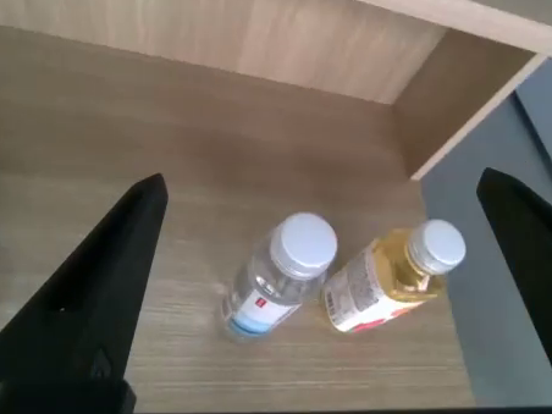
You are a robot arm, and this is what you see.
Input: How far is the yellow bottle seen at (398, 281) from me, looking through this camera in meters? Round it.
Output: 0.32 m
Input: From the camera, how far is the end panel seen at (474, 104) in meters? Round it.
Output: 0.47 m
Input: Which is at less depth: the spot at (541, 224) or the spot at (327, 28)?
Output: The spot at (541, 224)
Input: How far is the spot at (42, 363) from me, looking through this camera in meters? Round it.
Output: 0.07 m
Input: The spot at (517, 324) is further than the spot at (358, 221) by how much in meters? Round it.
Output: 0.98 m
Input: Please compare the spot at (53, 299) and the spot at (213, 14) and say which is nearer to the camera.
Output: The spot at (53, 299)
